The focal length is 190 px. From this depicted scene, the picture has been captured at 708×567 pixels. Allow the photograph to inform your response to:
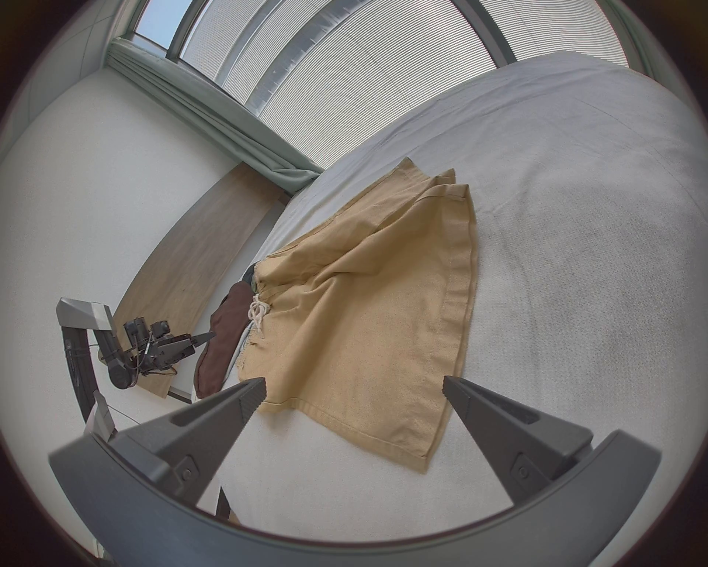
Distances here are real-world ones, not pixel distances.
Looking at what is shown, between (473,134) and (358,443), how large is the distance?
18.17 inches

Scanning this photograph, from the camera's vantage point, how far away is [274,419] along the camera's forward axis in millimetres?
211

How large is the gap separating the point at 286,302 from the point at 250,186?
48.29 inches

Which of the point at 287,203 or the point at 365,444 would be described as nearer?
the point at 365,444

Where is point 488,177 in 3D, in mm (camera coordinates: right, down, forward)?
(161, -127, 180)

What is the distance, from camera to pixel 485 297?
0.414 ft

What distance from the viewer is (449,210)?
0.17 metres

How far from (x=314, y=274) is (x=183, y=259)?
93.9 centimetres

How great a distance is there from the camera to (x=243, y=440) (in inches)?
9.02

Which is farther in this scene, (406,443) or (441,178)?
(441,178)

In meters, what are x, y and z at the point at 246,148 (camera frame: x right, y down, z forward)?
(-0.682, -0.871, 0.974)

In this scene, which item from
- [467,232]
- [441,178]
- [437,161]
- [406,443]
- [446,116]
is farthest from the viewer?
[446,116]

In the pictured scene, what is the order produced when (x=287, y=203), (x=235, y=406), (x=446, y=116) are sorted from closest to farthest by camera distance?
(x=235, y=406), (x=446, y=116), (x=287, y=203)

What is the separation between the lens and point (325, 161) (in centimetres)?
116.2

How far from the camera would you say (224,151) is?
3.340ft

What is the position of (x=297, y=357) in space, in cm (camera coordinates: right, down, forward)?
(-6.3, 8.4, 20.6)

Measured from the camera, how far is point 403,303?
0.18 meters

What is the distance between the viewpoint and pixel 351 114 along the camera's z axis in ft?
2.89

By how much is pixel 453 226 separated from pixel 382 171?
326mm

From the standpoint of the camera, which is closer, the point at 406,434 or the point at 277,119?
the point at 406,434

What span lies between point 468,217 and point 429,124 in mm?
477

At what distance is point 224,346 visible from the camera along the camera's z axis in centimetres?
44.0

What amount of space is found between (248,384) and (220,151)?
162.1cm
